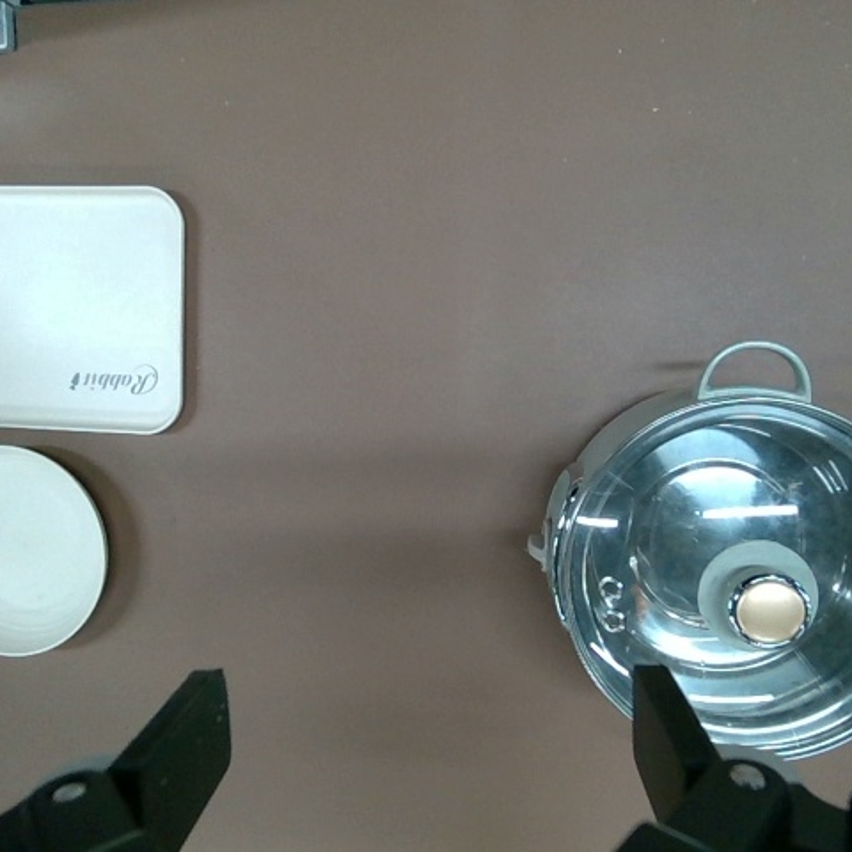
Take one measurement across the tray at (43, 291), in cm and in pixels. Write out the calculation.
Actual size ≈ 22.1 cm
Opposite edges: (44, 187), (44, 428)
Size in the image = 428 - 187 = 241 px
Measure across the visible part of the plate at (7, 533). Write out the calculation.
Actual size ≈ 19.7 cm
Opposite edges: (7, 448), (7, 655)
Size in the image = 655 - 448 = 207 px
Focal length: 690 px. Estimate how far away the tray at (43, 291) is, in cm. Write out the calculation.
Depth = focal length × actual size / size in the image = 690 × 22.1 / 241 = 63.3 cm
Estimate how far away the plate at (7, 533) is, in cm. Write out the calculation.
Depth = focal length × actual size / size in the image = 690 × 19.7 / 207 = 65.7 cm
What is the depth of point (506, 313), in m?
0.581
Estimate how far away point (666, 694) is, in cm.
13.1
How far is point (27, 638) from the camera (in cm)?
64.3
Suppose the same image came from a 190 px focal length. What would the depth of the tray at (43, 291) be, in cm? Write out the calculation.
Depth = focal length × actual size / size in the image = 190 × 22.1 / 241 = 17.4 cm
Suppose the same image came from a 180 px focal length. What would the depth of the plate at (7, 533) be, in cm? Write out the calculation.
Depth = focal length × actual size / size in the image = 180 × 19.7 / 207 = 17.1 cm
